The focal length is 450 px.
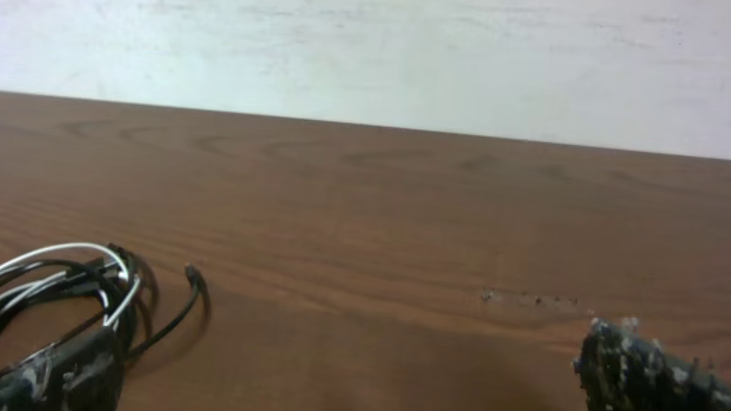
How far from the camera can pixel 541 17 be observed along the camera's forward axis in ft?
1.69

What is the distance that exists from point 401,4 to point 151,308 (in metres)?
0.42

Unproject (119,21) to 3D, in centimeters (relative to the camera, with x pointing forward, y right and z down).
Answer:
(60.6, -34.0, -25.4)

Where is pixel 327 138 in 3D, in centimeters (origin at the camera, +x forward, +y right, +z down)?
(57.3, -4.9, -8.5)

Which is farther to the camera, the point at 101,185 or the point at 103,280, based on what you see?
the point at 101,185

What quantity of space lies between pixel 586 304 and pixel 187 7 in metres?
0.57

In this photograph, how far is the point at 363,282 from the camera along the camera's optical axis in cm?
35.3

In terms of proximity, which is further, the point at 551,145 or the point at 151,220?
the point at 551,145

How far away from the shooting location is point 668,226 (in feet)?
1.41

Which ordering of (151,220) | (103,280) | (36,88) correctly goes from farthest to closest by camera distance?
(36,88) → (151,220) → (103,280)

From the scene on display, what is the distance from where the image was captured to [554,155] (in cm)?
54.9

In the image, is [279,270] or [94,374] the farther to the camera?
[279,270]

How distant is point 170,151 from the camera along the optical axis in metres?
0.54

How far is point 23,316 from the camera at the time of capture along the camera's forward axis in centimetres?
31.0

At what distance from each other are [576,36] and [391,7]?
21.3cm

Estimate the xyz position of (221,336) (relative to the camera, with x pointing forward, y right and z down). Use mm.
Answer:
(302, -99, 89)

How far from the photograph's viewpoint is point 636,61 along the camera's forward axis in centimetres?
52.1

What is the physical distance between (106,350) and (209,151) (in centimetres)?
48.3

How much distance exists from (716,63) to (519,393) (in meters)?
0.46

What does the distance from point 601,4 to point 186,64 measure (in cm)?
52.0

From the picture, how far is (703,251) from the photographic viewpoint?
40.0 cm

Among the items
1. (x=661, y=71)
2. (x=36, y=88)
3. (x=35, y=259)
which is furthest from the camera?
(x=36, y=88)

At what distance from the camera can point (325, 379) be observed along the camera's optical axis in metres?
0.28
